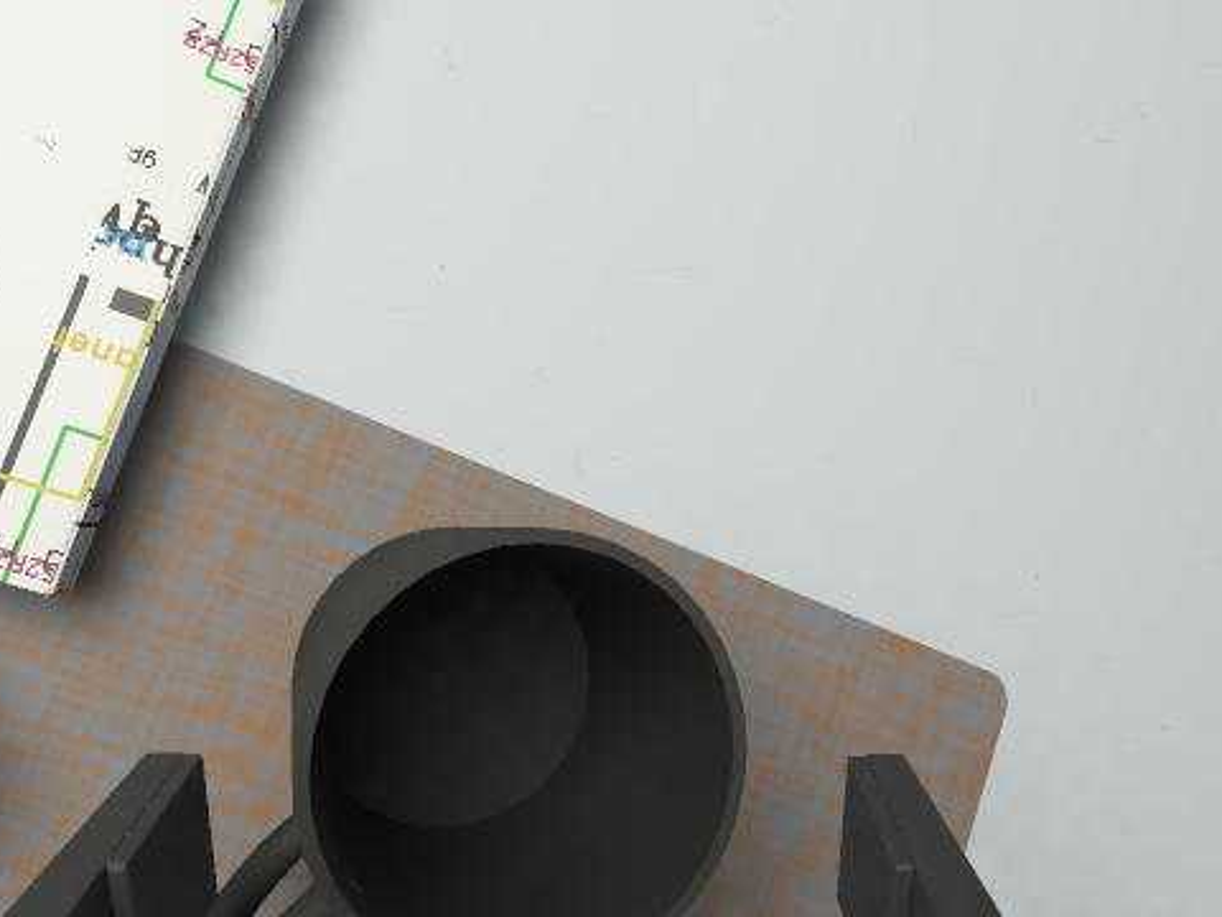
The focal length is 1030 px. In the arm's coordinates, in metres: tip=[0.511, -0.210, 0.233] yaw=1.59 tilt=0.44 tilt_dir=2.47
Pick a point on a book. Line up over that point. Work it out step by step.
Book: pixel (1, 255)
Where the gripper would land: (407, 672)
Offset right in the picture ≈ -0.101 m
Offset up in the picture ≈ 0.107 m
Picture right, in the arm's axes = (cos(yaw), sin(yaw)) = (cos(1.59), sin(1.59)) = (-0.019, 1.000)
Picture up, in the arm's axes = (-sin(yaw), cos(yaw)) = (-1.000, -0.019)
Move = offset right · picture right + offset up · picture up = -0.101 · (-0.019, 1.000) + 0.107 · (-1.000, -0.019) = (-0.105, -0.103) m
Goal = tip + move = (0.511, -0.210) + (-0.105, -0.103) = (0.406, -0.313) m
Length of the move = √((-0.105)² + (-0.103)²) = 0.147 m
Lined up to begin with (within 0.02 m)? 0.147 ≥ 0.02, so no
